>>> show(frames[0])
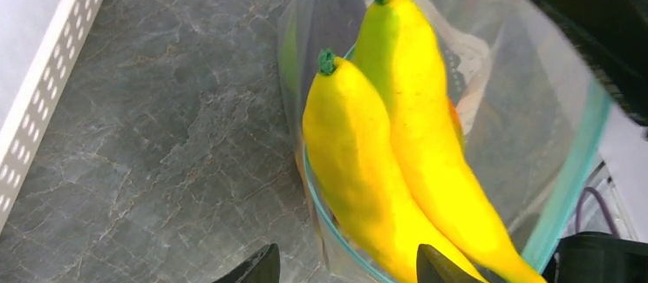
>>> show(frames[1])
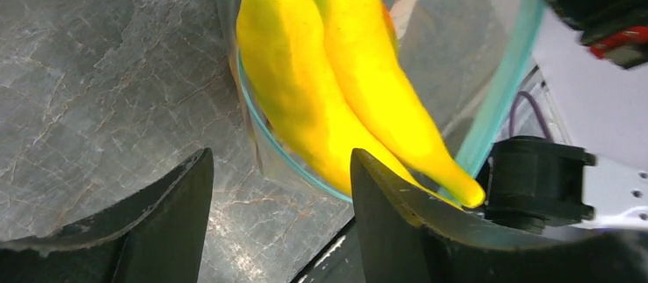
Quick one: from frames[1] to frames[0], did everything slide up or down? down
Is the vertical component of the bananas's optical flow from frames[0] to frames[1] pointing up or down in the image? up
